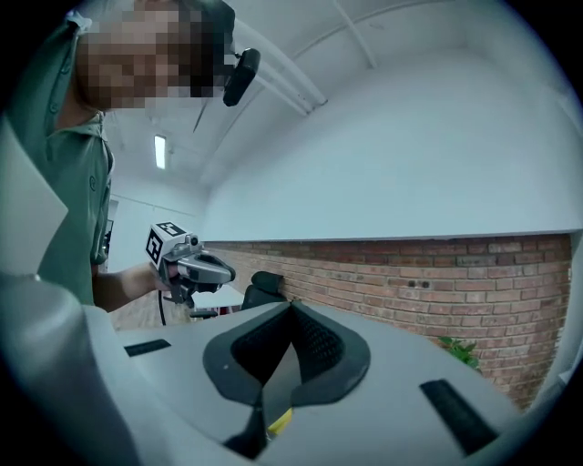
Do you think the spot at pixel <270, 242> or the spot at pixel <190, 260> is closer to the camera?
spot at pixel <190, 260>
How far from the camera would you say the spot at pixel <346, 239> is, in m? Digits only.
0.75
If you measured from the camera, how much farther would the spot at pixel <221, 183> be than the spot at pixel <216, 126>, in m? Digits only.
1.09
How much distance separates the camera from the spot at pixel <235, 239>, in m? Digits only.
1.71
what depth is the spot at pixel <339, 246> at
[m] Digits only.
0.88
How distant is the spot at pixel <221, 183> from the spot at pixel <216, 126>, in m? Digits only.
1.30
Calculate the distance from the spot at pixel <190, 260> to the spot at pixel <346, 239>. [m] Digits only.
0.72
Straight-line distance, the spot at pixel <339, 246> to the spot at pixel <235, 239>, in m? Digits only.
1.34
